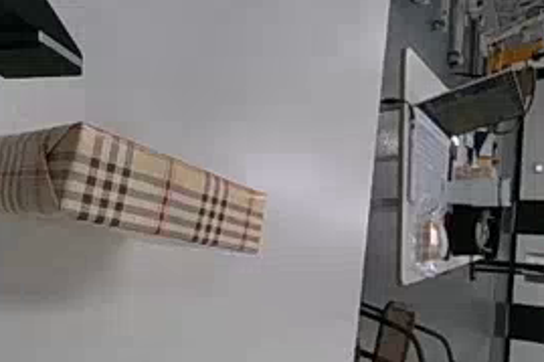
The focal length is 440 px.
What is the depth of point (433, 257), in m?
1.178
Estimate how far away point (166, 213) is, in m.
0.168
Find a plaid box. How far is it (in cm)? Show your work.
Location: (71, 170)
Opposite edges: (93, 222), (107, 134)
Size in pixels = √((107 − 93)² + (222 − 134)²) = 89 px
Physical size ≈ 2.9 cm
Distance from the camera = focal length × physical size ÷ size in pixels = 440 × 2.9 ÷ 89 = 14.3 cm
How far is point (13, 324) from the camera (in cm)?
21.9
